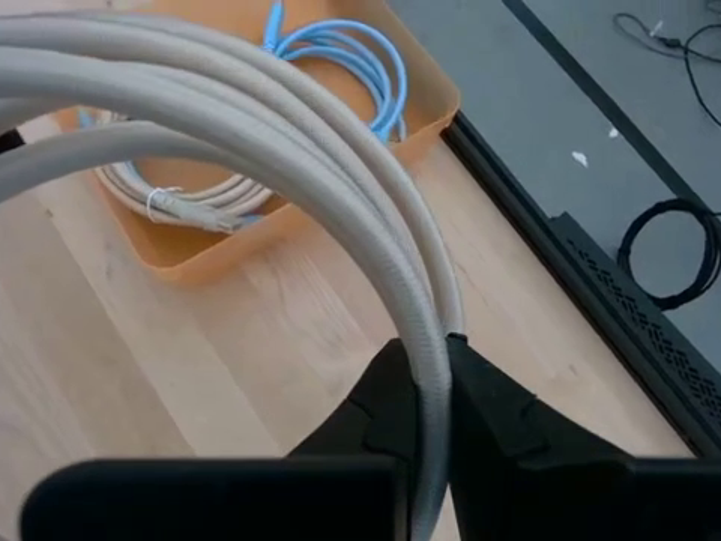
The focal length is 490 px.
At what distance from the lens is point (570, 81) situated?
5.301ft

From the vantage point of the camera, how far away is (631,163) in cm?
153.9

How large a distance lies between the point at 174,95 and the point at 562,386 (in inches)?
14.50

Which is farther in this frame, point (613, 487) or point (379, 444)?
point (379, 444)

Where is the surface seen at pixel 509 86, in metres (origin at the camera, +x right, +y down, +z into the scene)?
(0.488, -0.600, 1.568)

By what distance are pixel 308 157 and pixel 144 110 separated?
25 millimetres

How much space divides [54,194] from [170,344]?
14.4cm

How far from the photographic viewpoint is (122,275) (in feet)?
1.145

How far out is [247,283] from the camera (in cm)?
36.1

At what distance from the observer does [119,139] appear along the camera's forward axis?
0.081 metres

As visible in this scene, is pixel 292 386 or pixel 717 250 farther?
pixel 717 250

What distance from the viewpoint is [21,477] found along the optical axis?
0.301 meters

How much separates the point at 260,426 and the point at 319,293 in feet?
0.335

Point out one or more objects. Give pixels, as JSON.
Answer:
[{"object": "blue cable", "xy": [343, 62]}]

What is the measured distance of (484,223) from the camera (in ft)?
1.329

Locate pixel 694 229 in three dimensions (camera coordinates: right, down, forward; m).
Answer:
(0.999, -0.123, 1.414)

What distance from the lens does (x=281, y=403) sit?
33.7cm

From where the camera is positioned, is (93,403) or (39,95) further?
(93,403)
